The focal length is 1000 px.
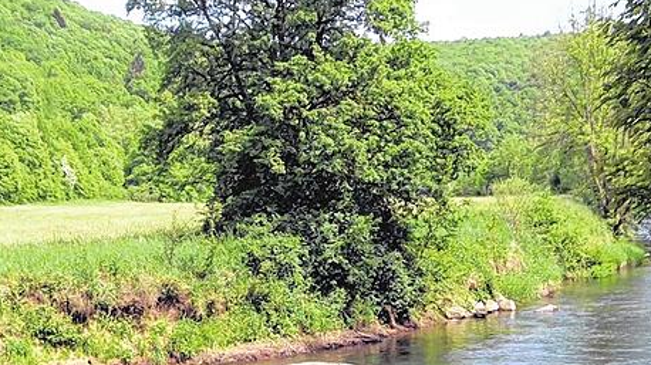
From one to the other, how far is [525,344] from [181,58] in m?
15.1

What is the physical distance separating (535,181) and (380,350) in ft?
157

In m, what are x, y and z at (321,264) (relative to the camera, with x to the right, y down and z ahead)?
(-0.12, 2.75, 33.47)

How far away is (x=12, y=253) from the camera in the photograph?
3009 cm

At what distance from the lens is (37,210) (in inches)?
2760

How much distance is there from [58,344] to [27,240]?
11572 mm

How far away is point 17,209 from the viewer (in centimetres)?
7202

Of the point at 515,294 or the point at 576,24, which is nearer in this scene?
the point at 515,294

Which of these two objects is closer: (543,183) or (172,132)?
(172,132)

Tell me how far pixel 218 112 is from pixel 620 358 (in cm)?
1600

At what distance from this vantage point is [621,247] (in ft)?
178

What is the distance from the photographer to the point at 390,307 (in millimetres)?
34264

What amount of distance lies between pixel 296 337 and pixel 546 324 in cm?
831

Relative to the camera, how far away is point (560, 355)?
26.8 metres

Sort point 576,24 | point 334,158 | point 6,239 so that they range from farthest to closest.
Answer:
point 576,24 → point 6,239 → point 334,158

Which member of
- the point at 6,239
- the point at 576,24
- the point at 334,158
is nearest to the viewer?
the point at 334,158

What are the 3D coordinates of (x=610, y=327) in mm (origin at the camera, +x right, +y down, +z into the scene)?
(8699, 4452, 31295)

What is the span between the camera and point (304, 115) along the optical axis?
32.2 m

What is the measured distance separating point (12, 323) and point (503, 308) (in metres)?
18.8

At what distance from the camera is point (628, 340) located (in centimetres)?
2856

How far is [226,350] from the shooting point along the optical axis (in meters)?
29.4

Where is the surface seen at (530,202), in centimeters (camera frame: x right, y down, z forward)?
(1032, 103, 5156)

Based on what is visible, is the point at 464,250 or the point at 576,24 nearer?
the point at 464,250
